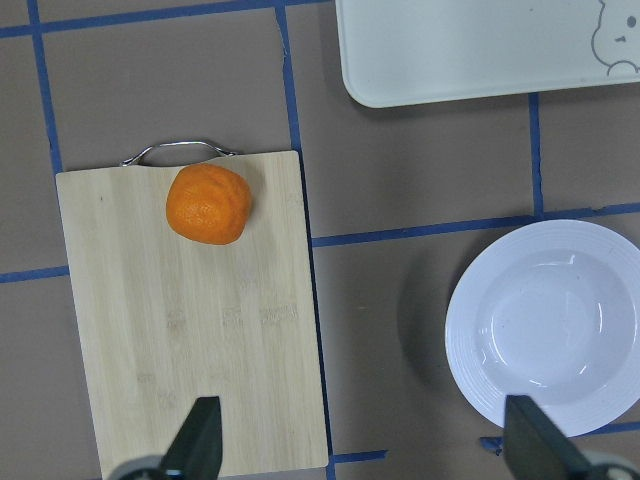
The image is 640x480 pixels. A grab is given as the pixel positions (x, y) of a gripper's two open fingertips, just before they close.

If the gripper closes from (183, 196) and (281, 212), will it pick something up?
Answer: No

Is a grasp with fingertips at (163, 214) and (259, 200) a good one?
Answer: Yes

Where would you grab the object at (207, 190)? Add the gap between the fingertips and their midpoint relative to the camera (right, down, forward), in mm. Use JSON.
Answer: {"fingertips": [[163, 193], [260, 214]], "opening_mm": 90, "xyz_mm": [-102, -32, 421]}

